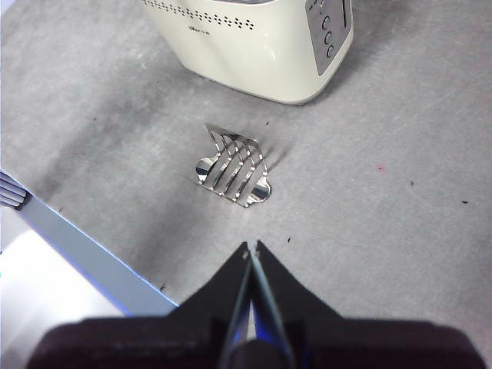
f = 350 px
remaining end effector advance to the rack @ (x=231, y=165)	13 in.
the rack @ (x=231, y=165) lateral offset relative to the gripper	Left by 1 in.
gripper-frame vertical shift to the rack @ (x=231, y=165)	Down by 3 in.
